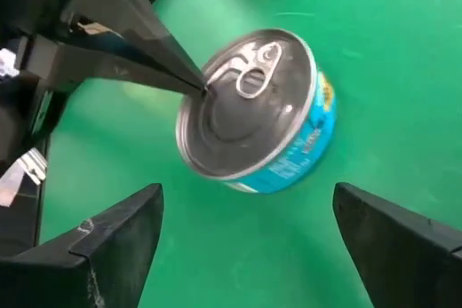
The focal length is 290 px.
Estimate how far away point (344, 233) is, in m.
0.099
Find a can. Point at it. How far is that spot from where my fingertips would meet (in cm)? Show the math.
Where the fingertips would meet: at (255, 197), depth ≈ 10.9 cm
Can: at (255, 111), depth ≈ 14.1 cm
Forward = object depth − fingertip depth = 14.1 − 10.9 = 3.2 cm
Right of the fingertips ≈ 0.3 cm
Down from the fingertips ≈ -3.6 cm
Distance = √(forward² + right² + down²) = √(3.2² + 0.3² + (-3.6)²) = 4.8 cm
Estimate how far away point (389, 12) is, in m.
0.153
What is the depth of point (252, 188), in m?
0.144
